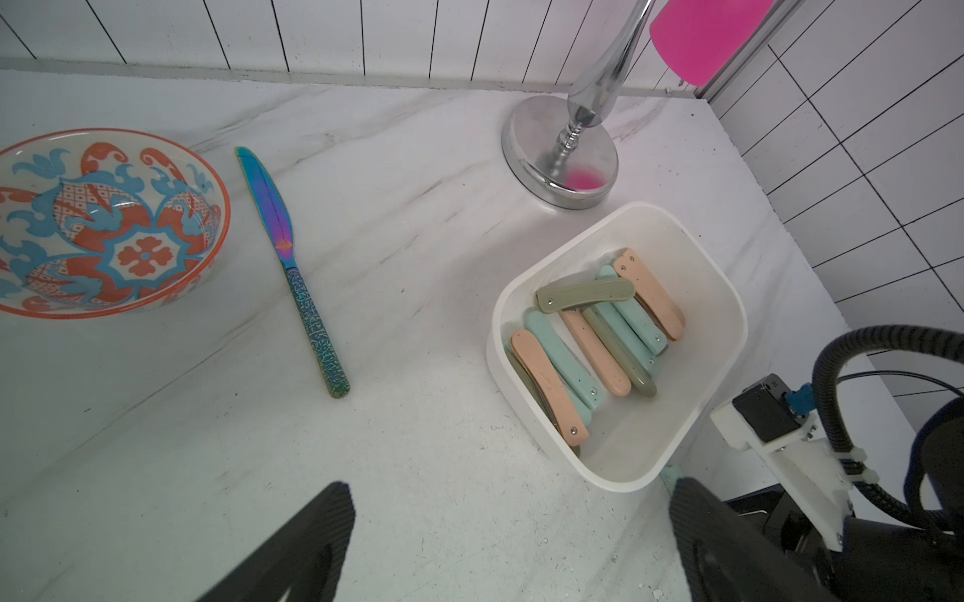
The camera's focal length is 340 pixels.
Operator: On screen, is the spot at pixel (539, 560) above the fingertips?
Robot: No.
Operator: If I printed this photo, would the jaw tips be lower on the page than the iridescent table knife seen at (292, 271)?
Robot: Yes.
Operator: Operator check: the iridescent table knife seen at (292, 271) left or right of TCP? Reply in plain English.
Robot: Left.
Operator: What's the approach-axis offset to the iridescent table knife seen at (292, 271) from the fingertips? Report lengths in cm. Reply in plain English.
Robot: Still 18.3cm.
